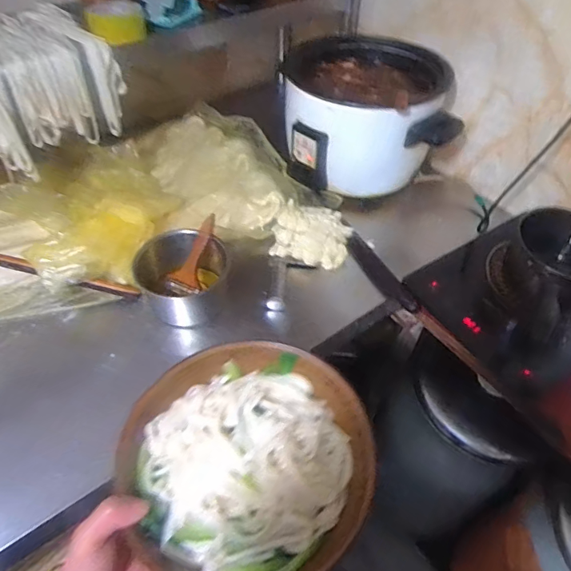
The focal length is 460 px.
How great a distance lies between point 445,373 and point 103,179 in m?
0.768

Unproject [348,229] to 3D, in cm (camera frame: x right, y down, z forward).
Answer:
(11.8, -10.6, 87.1)

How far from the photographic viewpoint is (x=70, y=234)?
2.458 feet

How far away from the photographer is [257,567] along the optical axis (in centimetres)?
35.0

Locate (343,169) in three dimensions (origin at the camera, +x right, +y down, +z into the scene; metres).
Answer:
(0.111, -0.223, 0.884)

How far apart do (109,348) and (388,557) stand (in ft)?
3.007

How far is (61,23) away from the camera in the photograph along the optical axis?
2.510ft

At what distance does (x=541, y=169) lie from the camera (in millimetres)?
877

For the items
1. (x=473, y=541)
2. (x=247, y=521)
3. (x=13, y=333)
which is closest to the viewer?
(x=247, y=521)

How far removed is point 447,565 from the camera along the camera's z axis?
1137 mm

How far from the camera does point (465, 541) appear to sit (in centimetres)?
111.4

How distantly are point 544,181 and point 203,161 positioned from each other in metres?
0.677

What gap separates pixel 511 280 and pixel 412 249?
0.185 m

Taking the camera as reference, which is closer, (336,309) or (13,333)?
(13,333)

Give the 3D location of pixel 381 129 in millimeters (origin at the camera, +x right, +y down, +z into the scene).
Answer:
(168, -275, 811)

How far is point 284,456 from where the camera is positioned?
0.379m

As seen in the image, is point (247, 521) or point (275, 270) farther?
point (275, 270)

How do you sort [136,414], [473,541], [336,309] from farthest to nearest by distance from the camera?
[473,541], [336,309], [136,414]

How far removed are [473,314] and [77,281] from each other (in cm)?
67.8

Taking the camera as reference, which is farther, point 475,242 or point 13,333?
point 475,242

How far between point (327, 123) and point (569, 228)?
44.2 centimetres

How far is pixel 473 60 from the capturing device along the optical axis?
868mm

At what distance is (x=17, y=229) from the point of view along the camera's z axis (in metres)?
0.774
